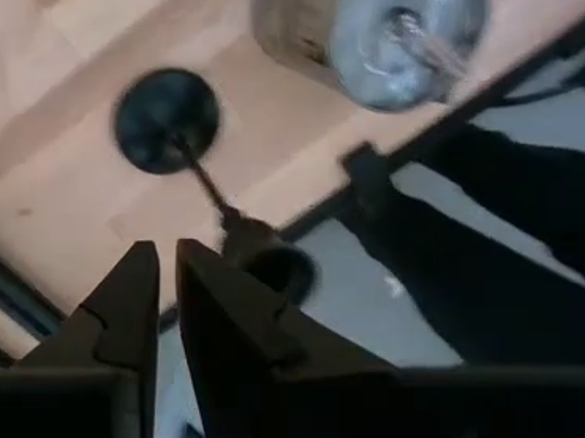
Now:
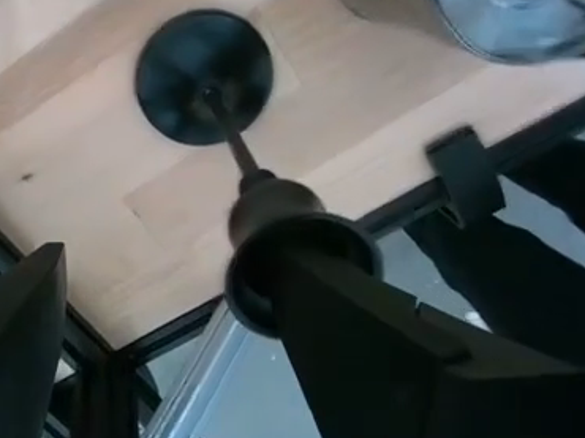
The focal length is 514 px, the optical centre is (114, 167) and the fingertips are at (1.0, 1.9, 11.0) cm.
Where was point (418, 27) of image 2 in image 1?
[324, 83]
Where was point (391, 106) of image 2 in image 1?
[310, 131]
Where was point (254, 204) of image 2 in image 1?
[238, 240]
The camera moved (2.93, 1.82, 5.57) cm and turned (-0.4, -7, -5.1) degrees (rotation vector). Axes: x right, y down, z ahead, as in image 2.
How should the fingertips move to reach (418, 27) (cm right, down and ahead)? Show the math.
Match in image 1: (324, 83)
Lens distortion: small
Corrected for the turn = (324, 83) rotated by (0.4, 7, 5.1) degrees = (409, 97)
Shift in y = 97 − 27 = 70 px
Pixels from centre = 97 − 167 = -70 px
Depth = (focal length × move down − pixels from centre × move ahead) ÷ shift = (514 × 1.82 − (-70) × 5.57) ÷ 70 = (935.48 − (-389.9)) ÷ 70 = 1325.38 ÷ 70 = 18.9 cm
Right of the camera = (x − centre x) × depth ÷ focal length = (418 − 114) × 18.9 ÷ 514 = 11.2 cm
Down from the camera = (y − centre y) × depth ÷ focal length = (27 − 167) × 18.9 ÷ 514 = -5.1 cm
From the fingertips = (right, down, depth) − fingertips = (11.2, -5.1, 18.9) − (1.0, 1.9, 11.0) = (10.2, -7.0, 7.9) cm
Between the fingers? no
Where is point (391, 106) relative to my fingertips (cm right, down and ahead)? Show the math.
Match in image 1: (310, 131)
Lens distortion: small
Corrected for the turn = (310, 131) rotated by (0.4, 7, 5.1) degrees = (389, 147)
Shift in y = 147 − 106 = 41 px
Pixels from centre = 147 − 167 = -20 px
Depth = (focal length × move down − pixels from centre × move ahead) ÷ shift = (514 × 1.82 − (-20) × 5.57) ÷ 41 = (935.48 − (-111.4)) ÷ 41 = 1046.88 ÷ 41 = 25.5 cm
Right of the camera = (x − centre x) × depth ÷ focal length = (391 − 114) × 25.5 ÷ 514 = 13.7 cm
Down from the camera = (y − centre y) × depth ÷ focal length = (106 − 167) × 25.5 ÷ 514 = -3.0 cm
From the fingertips = (right, down, depth) − fingertips = (13.7, -3.0, 25.5) − (1.0, 1.9, 11.0) = (12.7, -4.9, 14.5) cm
Between the fingers? no
